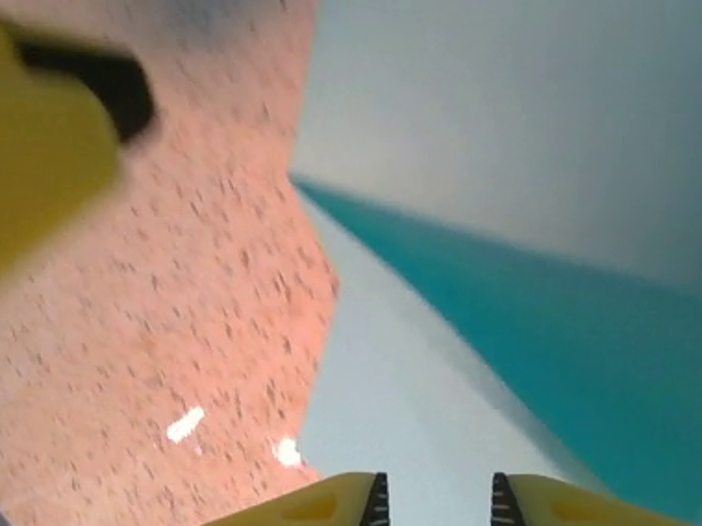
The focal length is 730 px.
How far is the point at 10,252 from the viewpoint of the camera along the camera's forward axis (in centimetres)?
9.3

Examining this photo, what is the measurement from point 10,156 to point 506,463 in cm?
10.8

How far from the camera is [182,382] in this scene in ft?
0.758

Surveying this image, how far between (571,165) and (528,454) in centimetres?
6.0

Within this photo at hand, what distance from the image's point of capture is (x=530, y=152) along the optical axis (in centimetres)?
12.8

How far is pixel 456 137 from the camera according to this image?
0.453ft

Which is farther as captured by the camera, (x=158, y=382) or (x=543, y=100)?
(x=158, y=382)

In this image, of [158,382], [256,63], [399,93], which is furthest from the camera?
[158,382]

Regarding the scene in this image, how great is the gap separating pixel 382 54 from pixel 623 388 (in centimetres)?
8.0

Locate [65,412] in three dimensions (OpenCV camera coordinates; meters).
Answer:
(-0.110, 0.058, 0.297)

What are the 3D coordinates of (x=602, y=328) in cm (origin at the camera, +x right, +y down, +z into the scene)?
(4.5, 1.2, 12.6)

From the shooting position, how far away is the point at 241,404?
21.1cm

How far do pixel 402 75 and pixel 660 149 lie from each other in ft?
0.177

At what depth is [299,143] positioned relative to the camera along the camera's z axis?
16.9 cm

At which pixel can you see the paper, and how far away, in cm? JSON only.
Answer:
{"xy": [669, 65], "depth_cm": 10.7}

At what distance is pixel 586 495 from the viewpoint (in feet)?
0.262

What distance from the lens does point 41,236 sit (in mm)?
96

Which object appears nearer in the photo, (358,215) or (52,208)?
(52,208)
